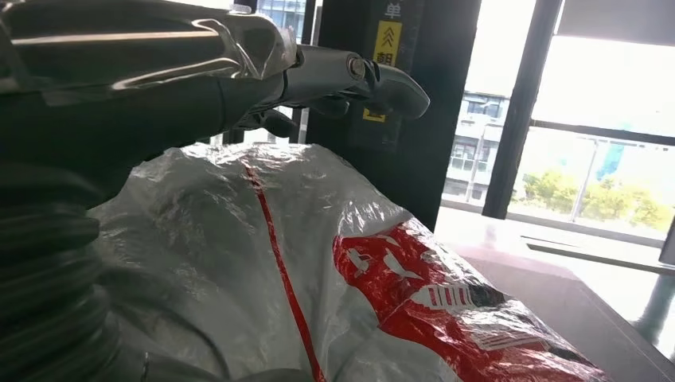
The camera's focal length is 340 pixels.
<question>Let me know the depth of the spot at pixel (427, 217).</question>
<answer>38 cm</answer>
